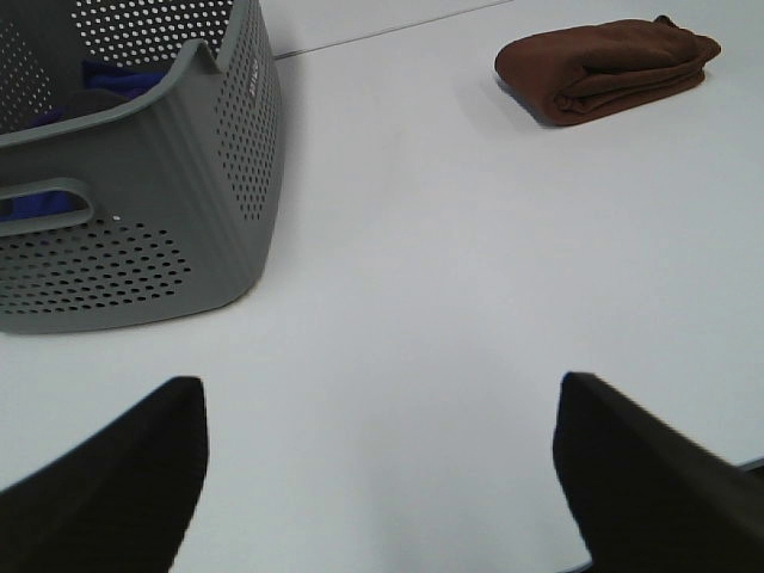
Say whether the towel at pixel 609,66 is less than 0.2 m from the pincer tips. no
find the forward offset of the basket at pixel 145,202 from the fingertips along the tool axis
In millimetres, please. around 200 mm
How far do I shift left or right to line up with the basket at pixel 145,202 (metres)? 0.120 m left
